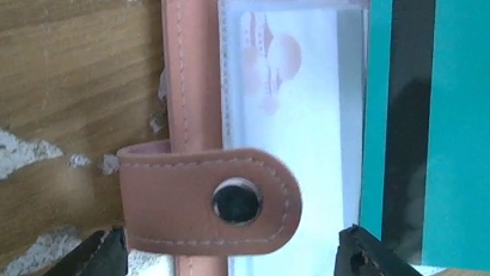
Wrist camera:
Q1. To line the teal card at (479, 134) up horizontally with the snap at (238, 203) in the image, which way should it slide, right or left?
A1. left

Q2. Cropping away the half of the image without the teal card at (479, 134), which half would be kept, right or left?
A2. right

